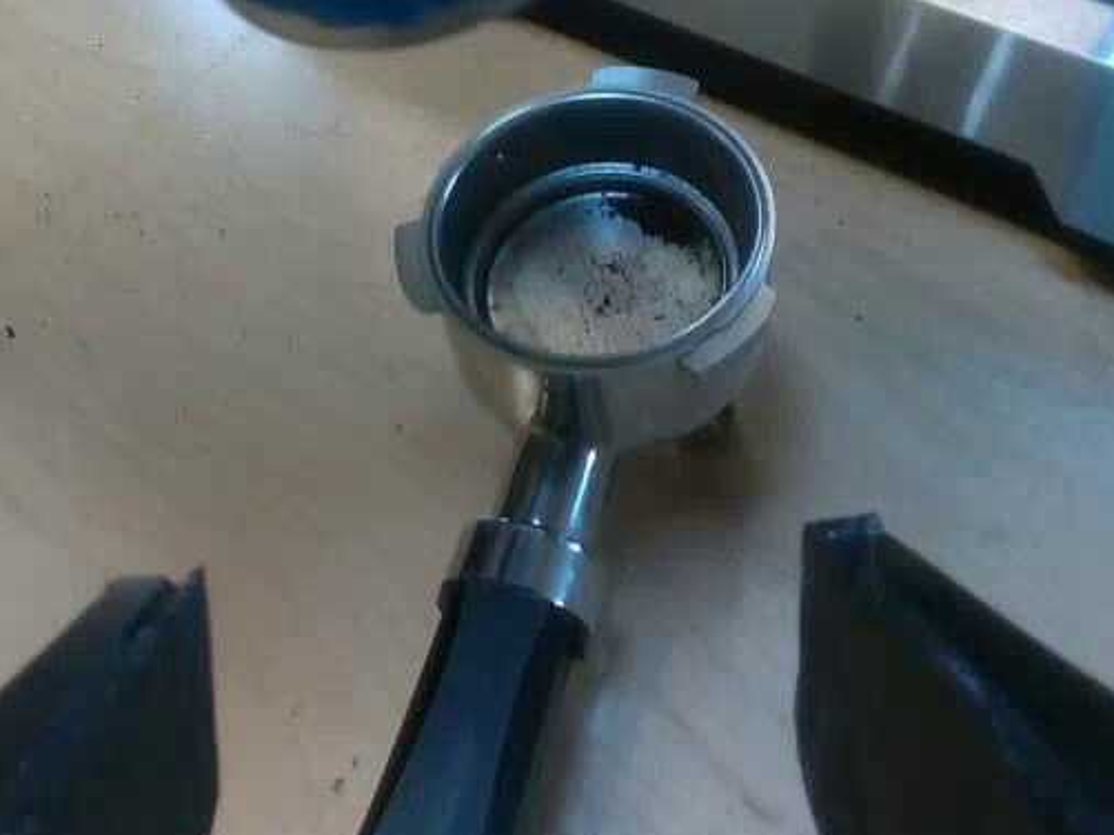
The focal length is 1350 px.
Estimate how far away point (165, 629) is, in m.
0.104
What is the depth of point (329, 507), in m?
0.275
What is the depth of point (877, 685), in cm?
10.2
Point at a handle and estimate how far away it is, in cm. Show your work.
Pixel: (507, 645)
Opposite edges: (408, 708), (536, 752)
Span in the image = √((536 − 408)² + (752 − 708)²) = 135 px
Actual span ≈ 2.1 cm
Depth = focal length × actual span ÷ span in the image = 1350 × 2.1 ÷ 135 = 21.0 cm
